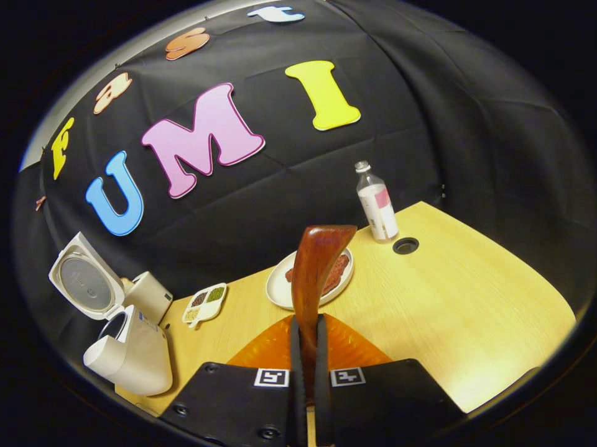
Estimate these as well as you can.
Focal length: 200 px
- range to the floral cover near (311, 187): not in frame
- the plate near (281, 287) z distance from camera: 412 mm
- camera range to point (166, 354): 284 mm
